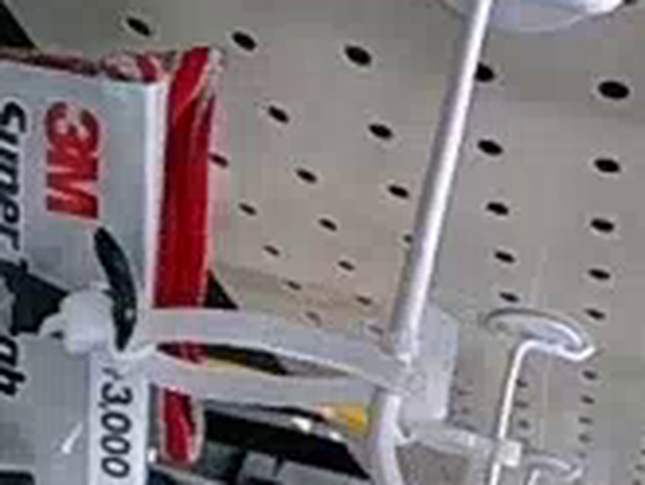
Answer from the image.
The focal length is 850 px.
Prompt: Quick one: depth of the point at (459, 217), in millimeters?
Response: 244 mm

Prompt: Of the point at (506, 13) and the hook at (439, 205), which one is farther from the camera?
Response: The point at (506, 13)

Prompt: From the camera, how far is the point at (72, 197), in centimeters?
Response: 13.6 cm

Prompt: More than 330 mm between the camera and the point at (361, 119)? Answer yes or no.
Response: No

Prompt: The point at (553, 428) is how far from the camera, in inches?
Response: 15.7 in

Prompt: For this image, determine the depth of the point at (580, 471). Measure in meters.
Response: 0.455 m

